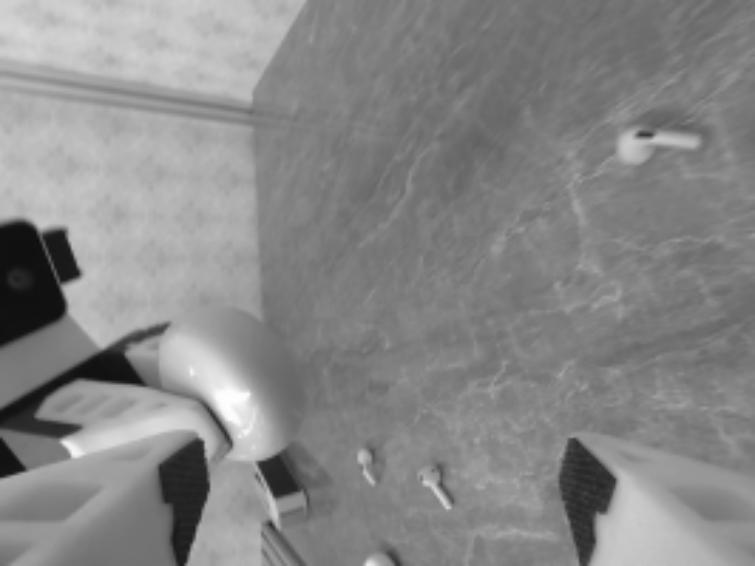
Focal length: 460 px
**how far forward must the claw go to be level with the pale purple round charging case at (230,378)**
Something like 2.7 cm.

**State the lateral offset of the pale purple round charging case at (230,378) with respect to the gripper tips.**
About 4.0 cm left.

